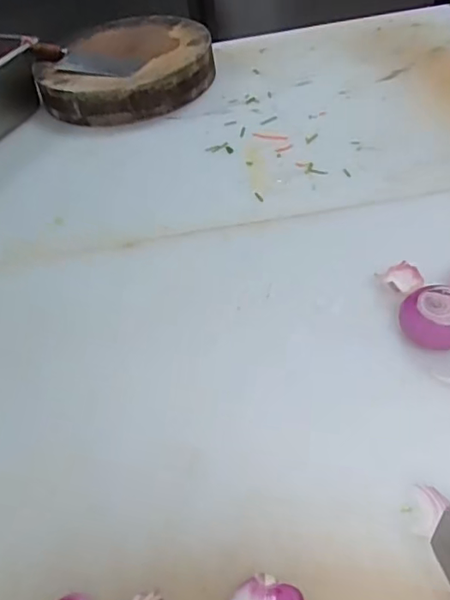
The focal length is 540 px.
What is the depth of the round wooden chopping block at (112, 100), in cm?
125.5
